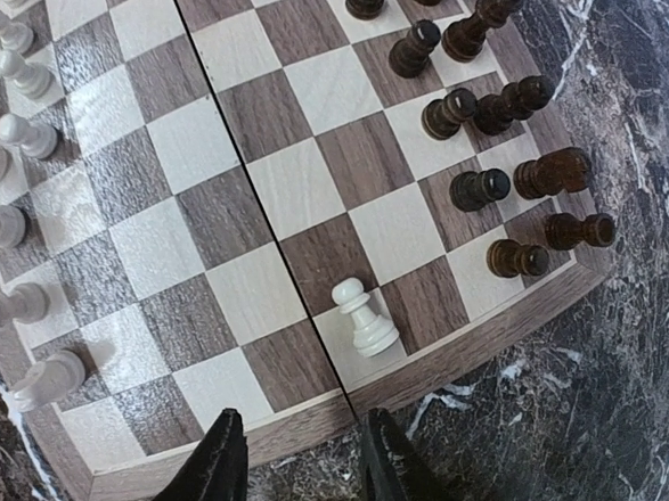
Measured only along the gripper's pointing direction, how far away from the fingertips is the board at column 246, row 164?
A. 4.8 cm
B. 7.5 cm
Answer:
B.
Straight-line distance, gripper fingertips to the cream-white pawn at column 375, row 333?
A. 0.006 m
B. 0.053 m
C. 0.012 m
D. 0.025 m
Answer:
B.
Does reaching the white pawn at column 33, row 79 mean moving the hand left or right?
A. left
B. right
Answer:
A.
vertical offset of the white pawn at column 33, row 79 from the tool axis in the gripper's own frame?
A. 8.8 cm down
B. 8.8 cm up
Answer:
B.
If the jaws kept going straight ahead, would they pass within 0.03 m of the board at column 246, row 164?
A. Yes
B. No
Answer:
B.
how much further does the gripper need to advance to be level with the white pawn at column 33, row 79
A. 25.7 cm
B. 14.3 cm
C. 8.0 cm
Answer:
C.
